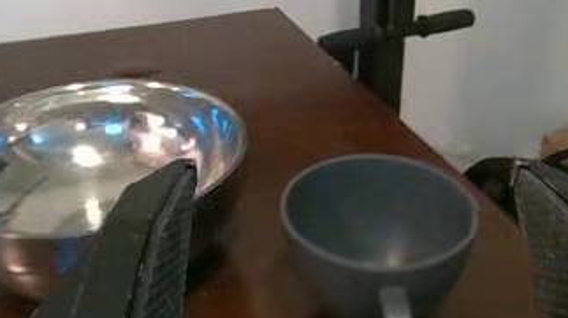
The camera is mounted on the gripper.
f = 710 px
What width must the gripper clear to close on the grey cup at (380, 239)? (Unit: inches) About 3.5in across.
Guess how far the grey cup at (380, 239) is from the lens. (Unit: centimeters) 36.7cm.
